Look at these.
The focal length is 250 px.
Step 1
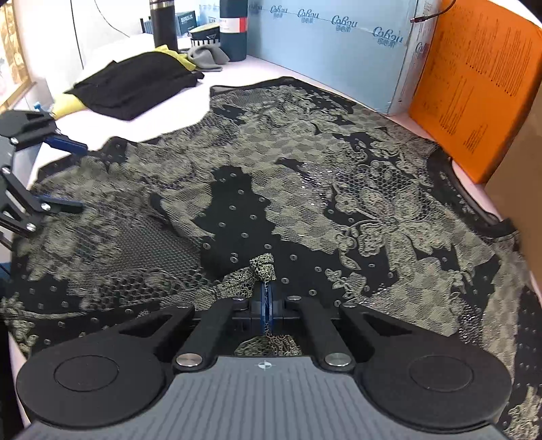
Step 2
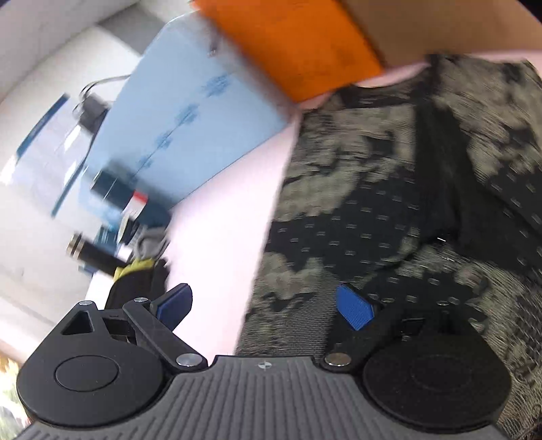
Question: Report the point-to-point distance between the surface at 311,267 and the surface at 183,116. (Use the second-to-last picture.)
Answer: That's roughly 280 millimetres.

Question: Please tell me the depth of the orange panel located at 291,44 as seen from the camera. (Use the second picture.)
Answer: I'd say 323 millimetres.

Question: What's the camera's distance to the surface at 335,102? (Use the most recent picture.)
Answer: 356 millimetres.

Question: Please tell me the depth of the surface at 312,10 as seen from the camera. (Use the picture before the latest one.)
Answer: Its depth is about 346 millimetres.

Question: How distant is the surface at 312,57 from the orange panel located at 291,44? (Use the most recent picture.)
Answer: That's roughly 41 millimetres.

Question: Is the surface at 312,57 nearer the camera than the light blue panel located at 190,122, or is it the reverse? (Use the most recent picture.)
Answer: The surface at 312,57 is closer.

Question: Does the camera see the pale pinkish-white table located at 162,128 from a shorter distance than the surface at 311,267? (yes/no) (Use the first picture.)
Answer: no

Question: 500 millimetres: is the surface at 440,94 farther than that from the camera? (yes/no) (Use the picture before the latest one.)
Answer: no

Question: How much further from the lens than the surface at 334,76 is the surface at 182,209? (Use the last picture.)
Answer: Roughly 242 millimetres.

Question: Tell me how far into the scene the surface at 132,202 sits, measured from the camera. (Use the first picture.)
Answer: Somewhere near 222 millimetres.

